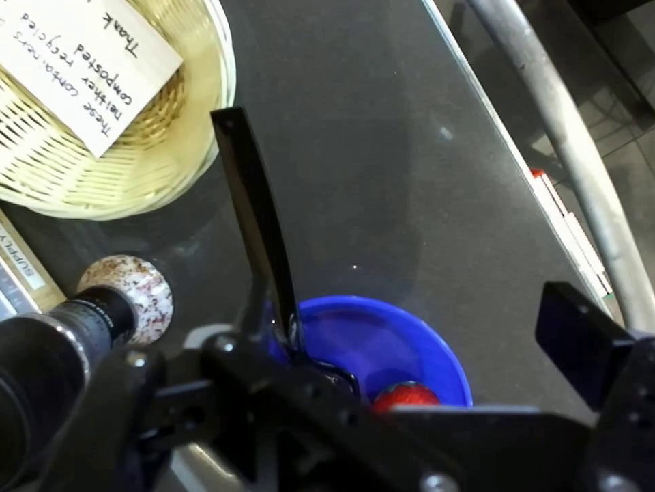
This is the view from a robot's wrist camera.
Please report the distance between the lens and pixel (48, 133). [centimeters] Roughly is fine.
29 cm
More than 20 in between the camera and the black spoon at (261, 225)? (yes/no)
No
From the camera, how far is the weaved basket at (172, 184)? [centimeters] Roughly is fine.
25 cm
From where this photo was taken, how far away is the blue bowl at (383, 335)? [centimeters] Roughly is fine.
30 cm
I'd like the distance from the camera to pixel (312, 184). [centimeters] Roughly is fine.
30 cm
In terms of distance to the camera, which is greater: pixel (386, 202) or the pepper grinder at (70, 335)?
Pixel (386, 202)
